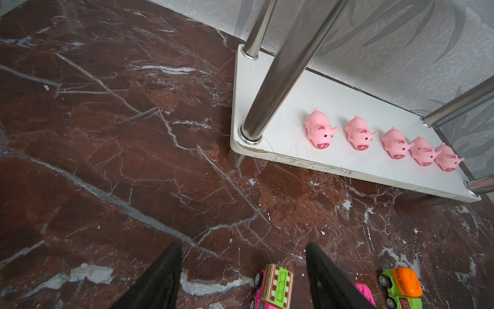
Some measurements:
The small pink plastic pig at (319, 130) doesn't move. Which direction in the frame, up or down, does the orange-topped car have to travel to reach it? up
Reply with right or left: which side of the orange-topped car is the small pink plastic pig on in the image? left
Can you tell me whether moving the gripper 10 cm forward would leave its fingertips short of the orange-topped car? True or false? False
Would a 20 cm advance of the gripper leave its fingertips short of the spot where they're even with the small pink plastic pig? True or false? False
